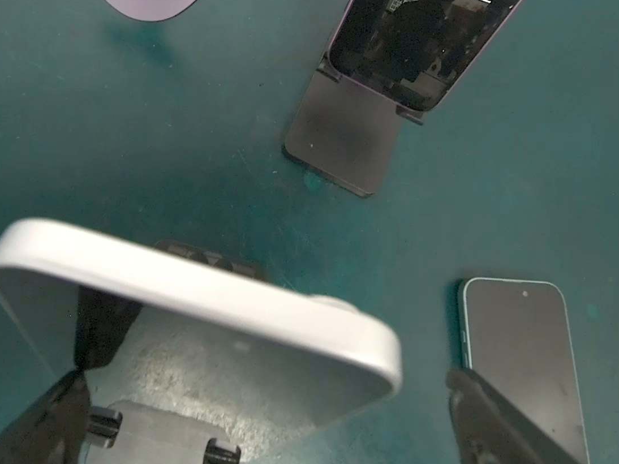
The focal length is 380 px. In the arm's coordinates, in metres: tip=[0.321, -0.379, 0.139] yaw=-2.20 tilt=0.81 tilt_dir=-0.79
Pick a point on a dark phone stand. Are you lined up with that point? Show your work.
Dark phone stand: pixel (347, 121)
Going straight down, the gripper lands at: (225, 353)
Error right in the picture ≈ 0.080 m
Error up in the picture ≈ 0.137 m
Picture right, in the arm's axes = (cos(yaw), sin(yaw)) = (cos(-2.20), sin(-2.20)) = (-0.589, -0.808)
Picture up, in the arm's axes = (-sin(yaw), cos(yaw)) = (0.808, -0.589)
Move = error right × picture right + error up × picture up = 0.080 × (-0.589, -0.808) + 0.137 × (0.808, -0.589) = (0.064, -0.145) m
New position = tip + move = (0.321, -0.379) + (0.064, -0.145) = (0.385, -0.524) m
Distance to move = √(0.064² + (-0.145)²) = 0.158 m
Lined up (within 0.02 m)? 0.158 ≥ 0.02, so no
